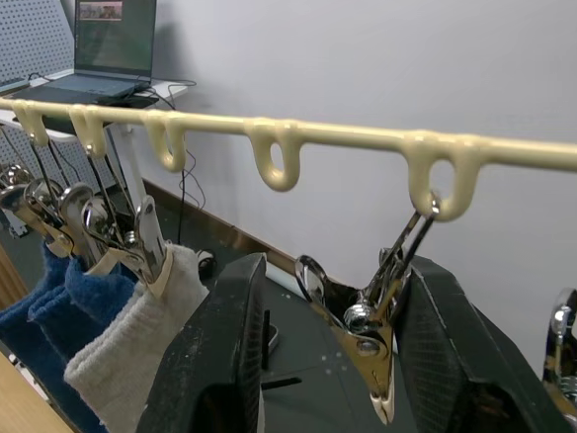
Between the free metal clip at pixel 367,328 and the surface at 23,303, the one that lies farther from the camera is the surface at 23,303.
The free metal clip at pixel 367,328 and the surface at 67,317 are 15.4 cm apart.
By my estimate, the surface at 67,317 is 18.1 cm from the camera.
Of the surface at 91,128 and the surface at 426,151, the camera is farther from the surface at 91,128.
The camera depth at the surface at 8,261 is 41.0 cm.
The surface at 452,302 sits 7.2 cm from the camera.
The distance separating the surface at 23,303 and the surface at 91,128 is roughly 14.6 cm.
